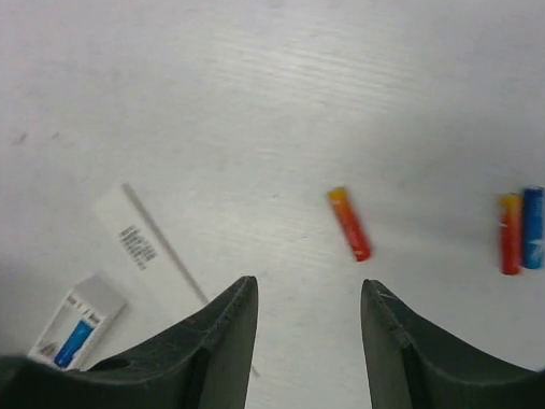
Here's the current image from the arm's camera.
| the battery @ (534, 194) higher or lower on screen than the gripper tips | Higher |
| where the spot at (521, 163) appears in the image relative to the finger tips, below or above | Above |
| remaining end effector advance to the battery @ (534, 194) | 7.0 cm |
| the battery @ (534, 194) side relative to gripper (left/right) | Right |
